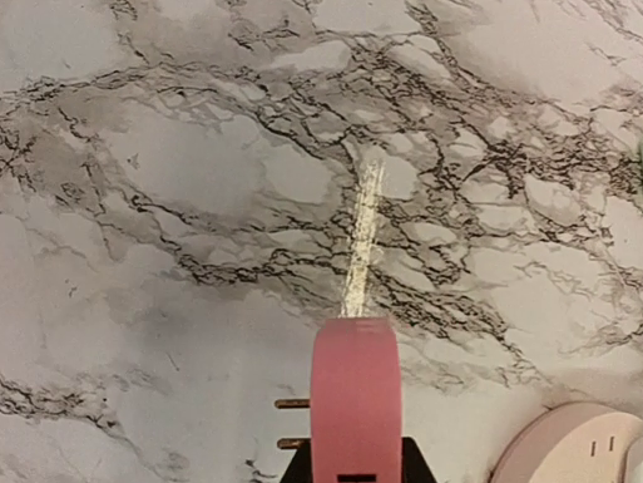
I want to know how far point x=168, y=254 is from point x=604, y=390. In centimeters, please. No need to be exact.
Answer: Approx. 24 cm.
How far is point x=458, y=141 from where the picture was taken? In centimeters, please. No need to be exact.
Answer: Approx. 20 cm.
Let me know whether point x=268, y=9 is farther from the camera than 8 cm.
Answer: Yes.
